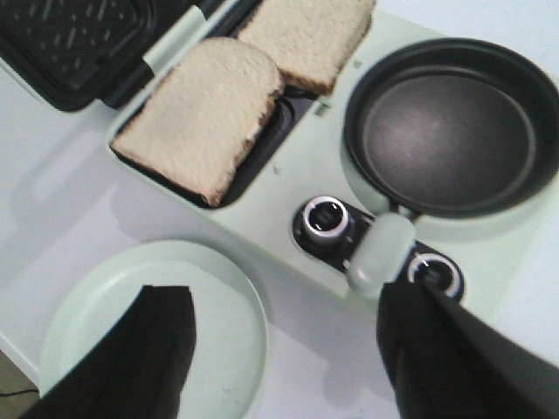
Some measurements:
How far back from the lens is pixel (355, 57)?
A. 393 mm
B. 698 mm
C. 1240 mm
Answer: A. 393 mm
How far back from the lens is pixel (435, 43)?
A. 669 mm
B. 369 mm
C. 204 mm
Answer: B. 369 mm
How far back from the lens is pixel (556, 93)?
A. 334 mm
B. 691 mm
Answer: A. 334 mm
